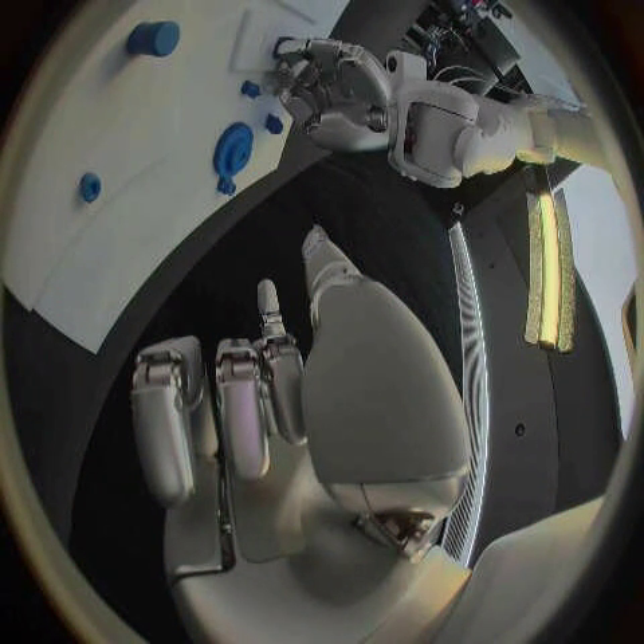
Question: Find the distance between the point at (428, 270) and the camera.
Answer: Maybe 56.4 inches.

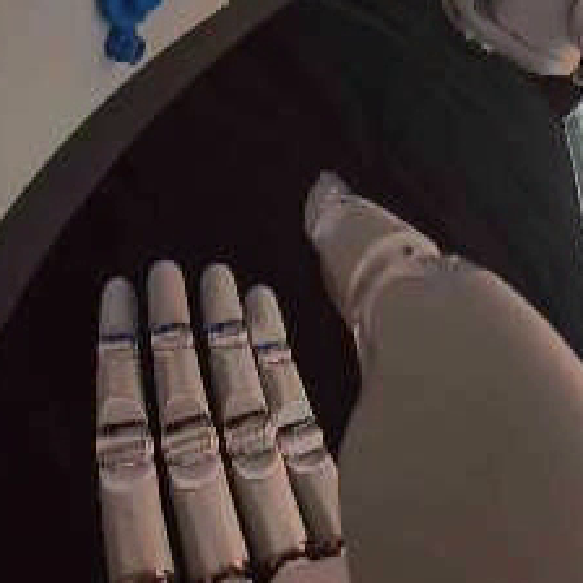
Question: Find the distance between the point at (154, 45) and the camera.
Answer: Maybe 10.1 inches.

